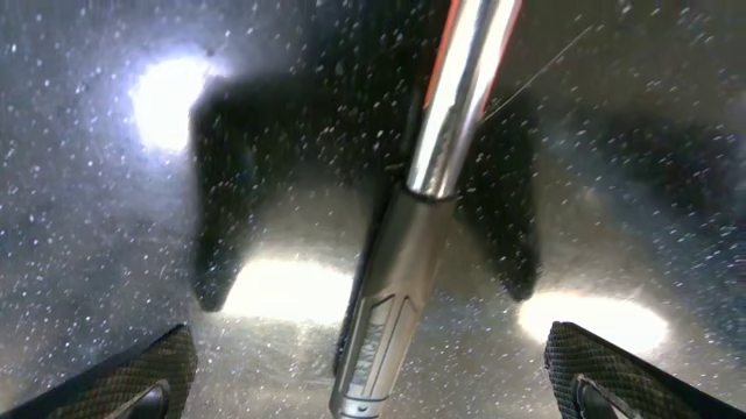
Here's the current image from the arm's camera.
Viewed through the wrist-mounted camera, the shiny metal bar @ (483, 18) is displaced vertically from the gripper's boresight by 73 millimeters up.
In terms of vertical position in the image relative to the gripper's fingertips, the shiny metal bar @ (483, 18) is further up.
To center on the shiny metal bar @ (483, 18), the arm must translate right.
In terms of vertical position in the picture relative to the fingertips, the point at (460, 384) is further down.
